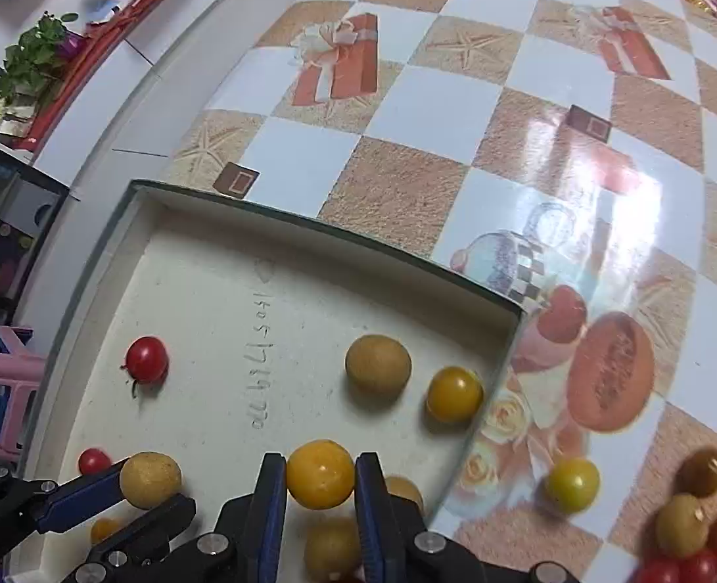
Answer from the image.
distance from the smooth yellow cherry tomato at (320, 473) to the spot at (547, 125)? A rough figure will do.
0.20 meters.
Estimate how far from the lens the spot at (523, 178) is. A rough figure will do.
0.18 meters.
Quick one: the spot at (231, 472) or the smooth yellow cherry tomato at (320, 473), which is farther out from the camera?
The spot at (231, 472).
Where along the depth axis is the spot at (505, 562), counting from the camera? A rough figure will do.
0.13 meters.
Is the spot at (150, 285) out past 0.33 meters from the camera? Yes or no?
No.
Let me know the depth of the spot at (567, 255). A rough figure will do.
0.17 meters.
